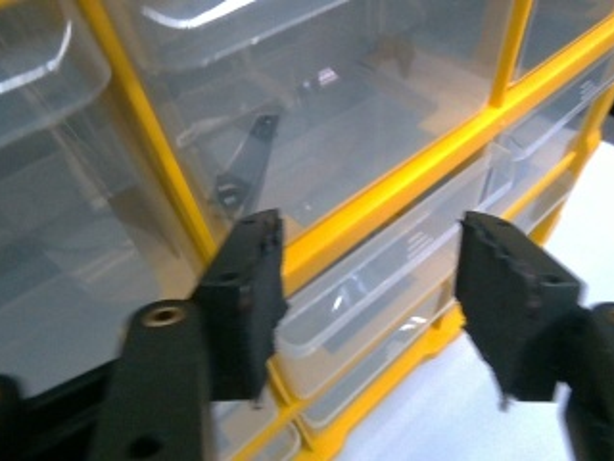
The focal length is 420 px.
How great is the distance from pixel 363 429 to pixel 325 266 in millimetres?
205

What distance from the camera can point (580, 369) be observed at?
0.067 metres

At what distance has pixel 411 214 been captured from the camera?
0.145 m

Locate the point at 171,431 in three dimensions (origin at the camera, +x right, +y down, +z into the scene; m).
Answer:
(-0.016, 0.023, 0.049)

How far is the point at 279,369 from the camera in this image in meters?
0.162

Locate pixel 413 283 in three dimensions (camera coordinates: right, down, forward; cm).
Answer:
(5.3, 2.6, 20.4)

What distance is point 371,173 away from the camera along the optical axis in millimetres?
131

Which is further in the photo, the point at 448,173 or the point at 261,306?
the point at 448,173

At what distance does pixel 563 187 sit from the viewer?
0.272m

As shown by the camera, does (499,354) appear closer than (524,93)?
Yes

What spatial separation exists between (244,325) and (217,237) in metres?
0.020

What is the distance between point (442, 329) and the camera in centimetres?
29.9

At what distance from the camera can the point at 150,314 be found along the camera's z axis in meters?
0.071

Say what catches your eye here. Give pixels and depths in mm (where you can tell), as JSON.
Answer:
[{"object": "yellow divider rail", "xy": [384, 206], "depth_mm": 135}, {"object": "clear drawer", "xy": [375, 289]}]

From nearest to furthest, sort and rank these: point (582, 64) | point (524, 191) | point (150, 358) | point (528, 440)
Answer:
point (150, 358), point (582, 64), point (524, 191), point (528, 440)

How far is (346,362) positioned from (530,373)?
0.420ft

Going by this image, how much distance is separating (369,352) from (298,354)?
9.0cm

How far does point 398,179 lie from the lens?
137mm
